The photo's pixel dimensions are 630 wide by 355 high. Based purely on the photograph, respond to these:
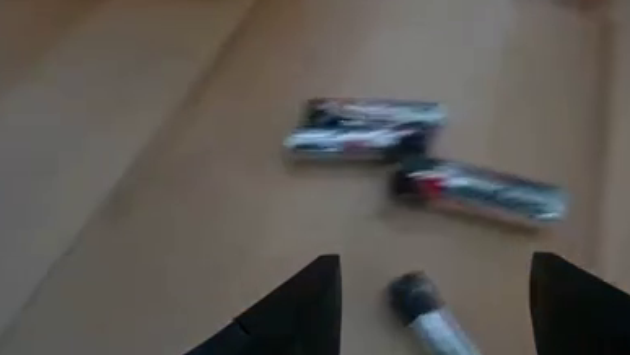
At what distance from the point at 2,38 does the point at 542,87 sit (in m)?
0.19

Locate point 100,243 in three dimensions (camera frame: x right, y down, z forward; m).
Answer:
(-0.055, 0.017, 0.144)

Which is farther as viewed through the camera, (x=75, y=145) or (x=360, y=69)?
(x=360, y=69)

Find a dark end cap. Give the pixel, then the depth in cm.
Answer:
(414, 295), 13.6 cm

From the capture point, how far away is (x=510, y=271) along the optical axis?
0.482 ft

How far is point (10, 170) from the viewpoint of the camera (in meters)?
0.15

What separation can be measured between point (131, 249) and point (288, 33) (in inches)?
3.84

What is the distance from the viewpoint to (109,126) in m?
0.17

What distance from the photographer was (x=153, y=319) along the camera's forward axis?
0.13 metres

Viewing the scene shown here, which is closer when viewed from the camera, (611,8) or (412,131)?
(412,131)

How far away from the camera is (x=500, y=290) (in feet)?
0.47

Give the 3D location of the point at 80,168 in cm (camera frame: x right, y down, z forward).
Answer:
(-6.5, -0.2, 15.7)

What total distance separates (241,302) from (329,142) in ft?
0.17

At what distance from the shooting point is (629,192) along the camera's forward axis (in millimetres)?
167

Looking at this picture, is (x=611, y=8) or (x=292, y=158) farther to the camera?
(x=611, y=8)

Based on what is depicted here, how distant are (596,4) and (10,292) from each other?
24.4 cm

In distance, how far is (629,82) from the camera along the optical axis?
199 mm

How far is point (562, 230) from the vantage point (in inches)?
6.16
